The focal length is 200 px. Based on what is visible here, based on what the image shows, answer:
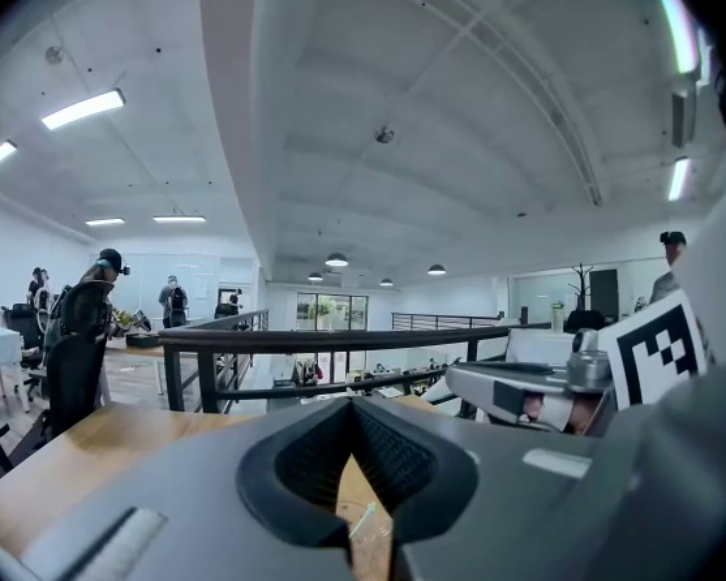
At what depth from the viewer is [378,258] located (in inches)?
285.22

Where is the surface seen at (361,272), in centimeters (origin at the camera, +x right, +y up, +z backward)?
(-4.8, 65.2, -721.0)

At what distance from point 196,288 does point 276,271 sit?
279.9 cm

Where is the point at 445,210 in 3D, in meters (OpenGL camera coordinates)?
(2.095, 2.067, -4.702)

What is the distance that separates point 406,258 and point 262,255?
5204 millimetres

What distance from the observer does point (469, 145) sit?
258.0cm

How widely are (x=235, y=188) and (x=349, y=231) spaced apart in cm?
479.7

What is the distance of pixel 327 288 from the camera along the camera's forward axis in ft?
22.560

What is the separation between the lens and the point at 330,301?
22.493 ft

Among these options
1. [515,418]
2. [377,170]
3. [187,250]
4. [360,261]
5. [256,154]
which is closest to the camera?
[515,418]

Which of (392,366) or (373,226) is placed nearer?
(373,226)

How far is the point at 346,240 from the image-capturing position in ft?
21.872

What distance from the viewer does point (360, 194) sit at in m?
4.265

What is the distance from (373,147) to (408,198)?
1.706 metres

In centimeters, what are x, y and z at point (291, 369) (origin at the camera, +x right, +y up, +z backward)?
(-316.3, -346.9, -793.2)

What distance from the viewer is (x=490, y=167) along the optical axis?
9.741ft

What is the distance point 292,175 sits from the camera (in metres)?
3.509

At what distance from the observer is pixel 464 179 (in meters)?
3.449

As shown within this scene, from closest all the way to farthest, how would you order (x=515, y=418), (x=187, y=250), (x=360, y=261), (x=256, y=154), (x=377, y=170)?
(x=515, y=418), (x=256, y=154), (x=377, y=170), (x=187, y=250), (x=360, y=261)

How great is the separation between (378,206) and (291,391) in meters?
4.815

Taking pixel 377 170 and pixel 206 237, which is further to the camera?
pixel 206 237

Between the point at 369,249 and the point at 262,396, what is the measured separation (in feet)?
21.575

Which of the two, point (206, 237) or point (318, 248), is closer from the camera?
point (206, 237)
